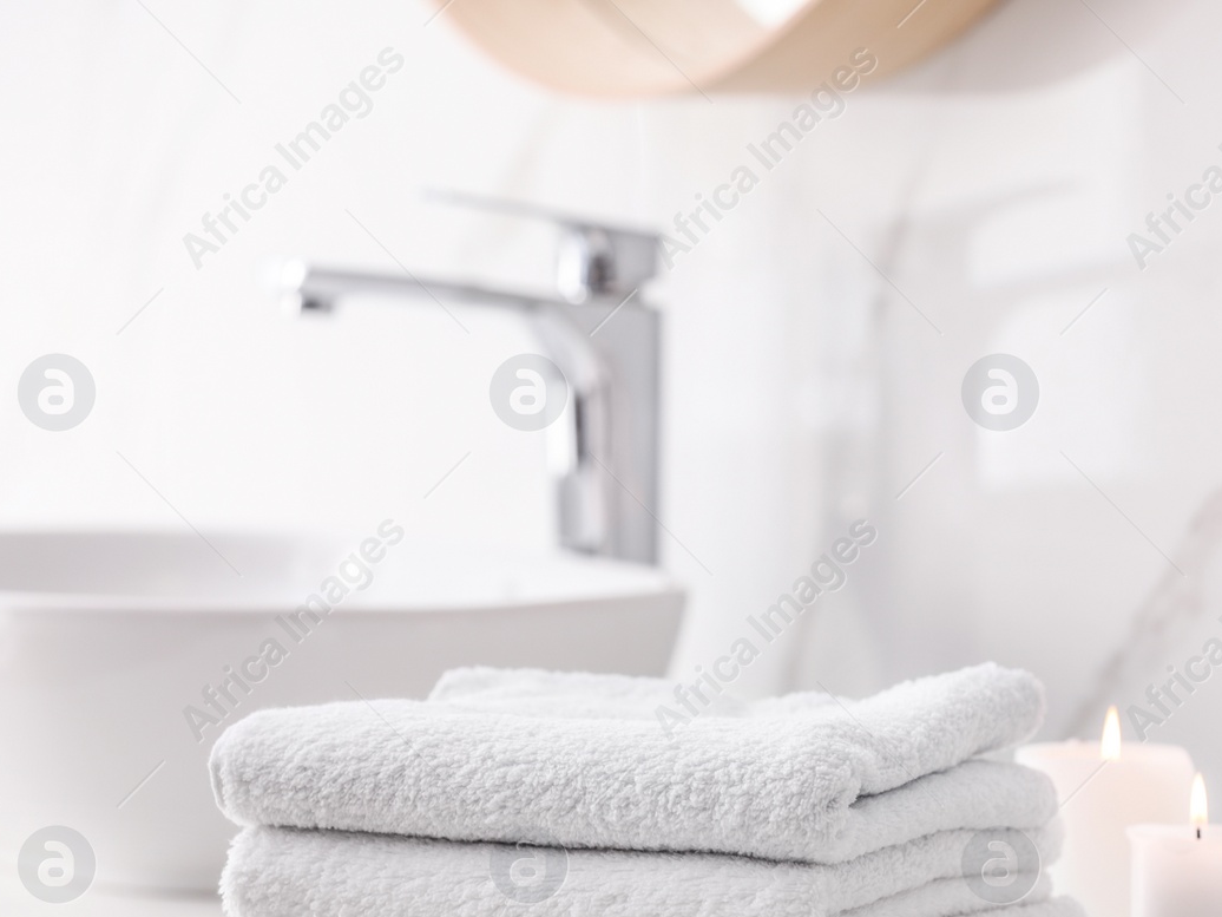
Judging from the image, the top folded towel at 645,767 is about 29.2 cm long.
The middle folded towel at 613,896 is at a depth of 91.4 cm.
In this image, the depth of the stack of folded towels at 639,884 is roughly 91.3 cm.
